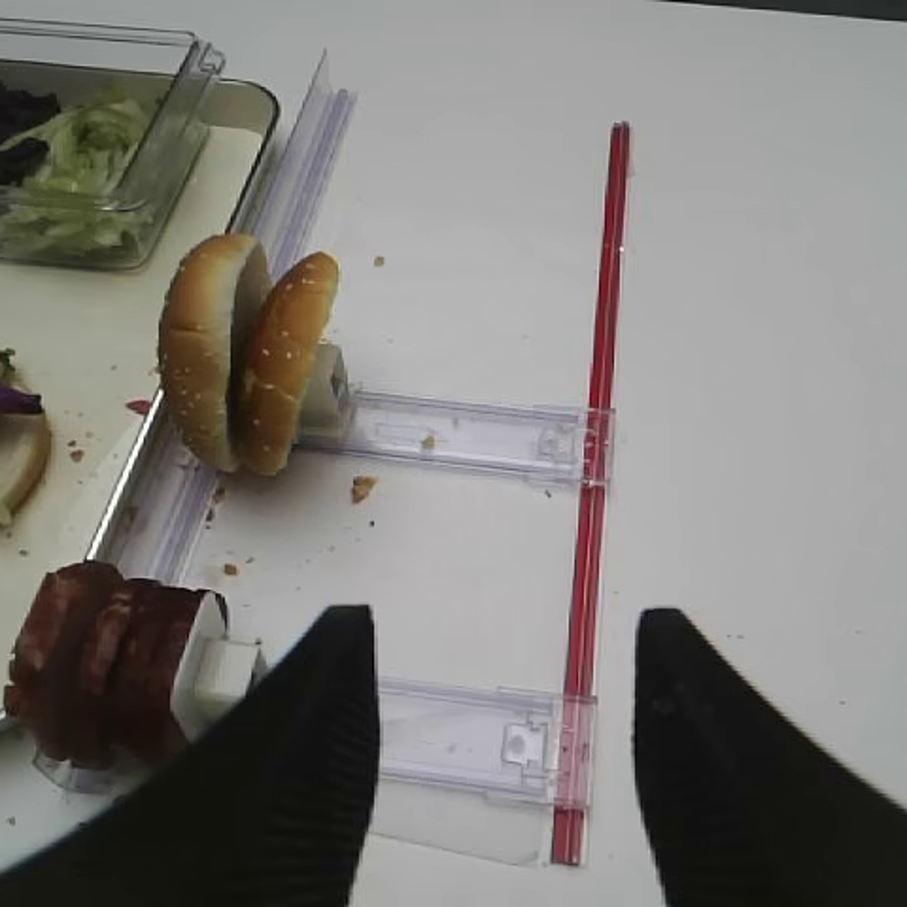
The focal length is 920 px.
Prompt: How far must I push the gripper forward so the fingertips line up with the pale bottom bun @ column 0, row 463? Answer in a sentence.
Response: I'd say 242 mm.

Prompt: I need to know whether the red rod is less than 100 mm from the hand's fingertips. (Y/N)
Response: N.

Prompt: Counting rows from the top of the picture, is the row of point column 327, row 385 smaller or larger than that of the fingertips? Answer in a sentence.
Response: The row number is smaller for point column 327, row 385.

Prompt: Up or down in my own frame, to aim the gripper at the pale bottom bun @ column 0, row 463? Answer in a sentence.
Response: It's down.

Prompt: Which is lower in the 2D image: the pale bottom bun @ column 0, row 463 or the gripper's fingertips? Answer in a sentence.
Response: In the 2D image, the gripper's fingertips appear lower than the pale bottom bun @ column 0, row 463.

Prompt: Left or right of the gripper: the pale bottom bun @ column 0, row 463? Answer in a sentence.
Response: That's left.

